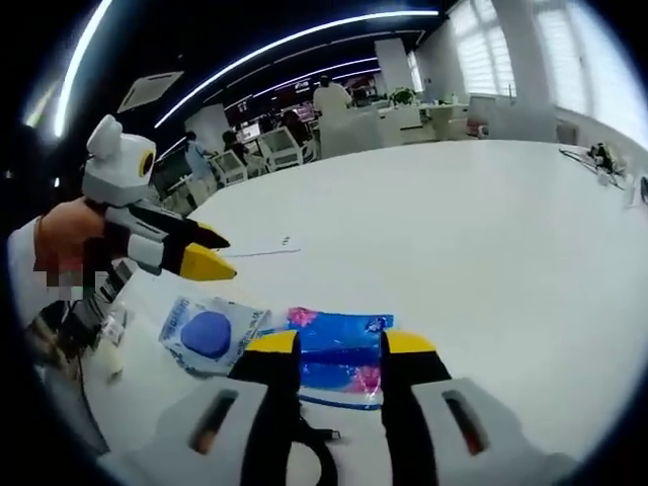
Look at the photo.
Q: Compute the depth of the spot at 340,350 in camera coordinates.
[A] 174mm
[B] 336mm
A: A
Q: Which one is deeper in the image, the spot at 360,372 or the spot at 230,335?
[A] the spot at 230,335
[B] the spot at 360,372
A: A
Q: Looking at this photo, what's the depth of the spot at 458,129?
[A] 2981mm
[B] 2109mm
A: B
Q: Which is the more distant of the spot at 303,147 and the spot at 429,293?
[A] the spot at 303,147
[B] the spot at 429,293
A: A
